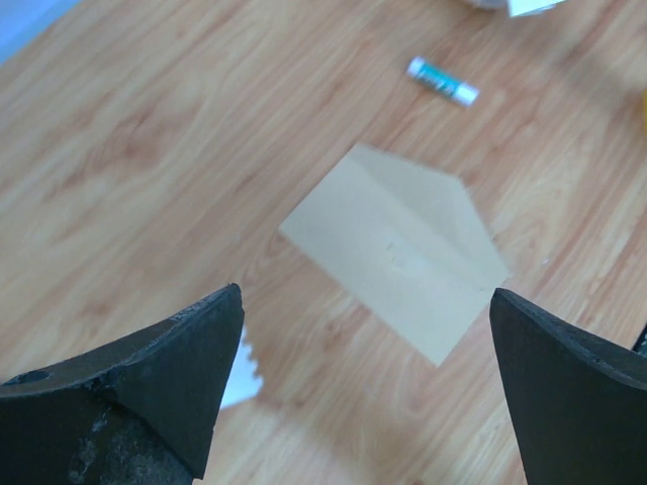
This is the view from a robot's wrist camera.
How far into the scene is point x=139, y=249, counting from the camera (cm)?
44.6 centimeters.

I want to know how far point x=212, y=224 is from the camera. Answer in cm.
45.4 centimeters.

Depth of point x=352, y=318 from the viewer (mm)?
444 millimeters.

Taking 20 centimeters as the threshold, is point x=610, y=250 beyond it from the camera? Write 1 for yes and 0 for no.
1

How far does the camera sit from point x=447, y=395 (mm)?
434 millimeters.

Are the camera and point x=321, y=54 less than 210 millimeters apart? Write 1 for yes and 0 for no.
0

